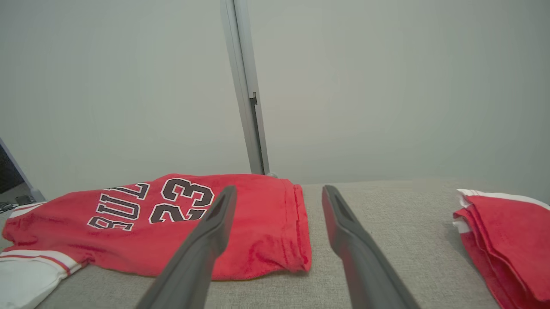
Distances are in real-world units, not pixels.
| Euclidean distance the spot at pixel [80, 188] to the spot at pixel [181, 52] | 70.1 centimeters |
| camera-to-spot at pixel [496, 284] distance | 16.8 centimeters |
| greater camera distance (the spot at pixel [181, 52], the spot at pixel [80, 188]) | the spot at pixel [80, 188] |
